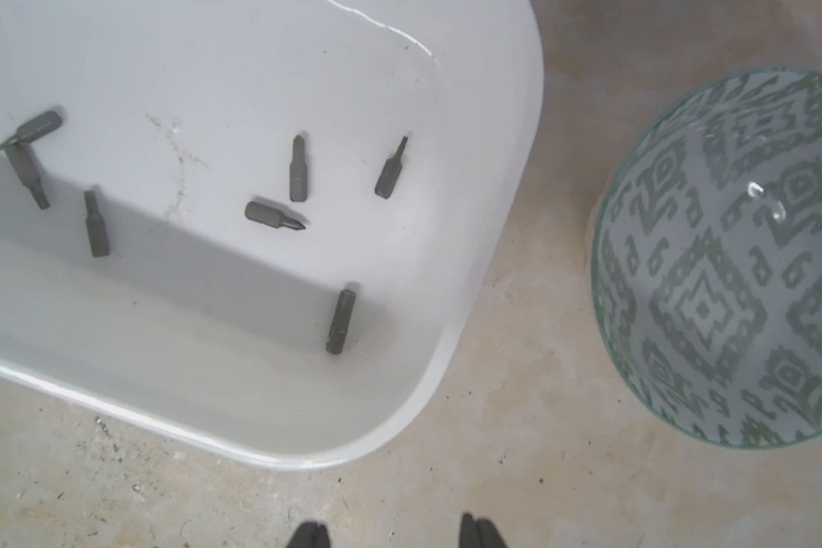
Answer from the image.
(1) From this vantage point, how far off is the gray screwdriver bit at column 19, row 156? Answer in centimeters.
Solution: It's 19.9 centimeters away.
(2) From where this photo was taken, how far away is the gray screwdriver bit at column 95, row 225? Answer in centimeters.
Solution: The gray screwdriver bit at column 95, row 225 sits about 20.3 centimeters away.
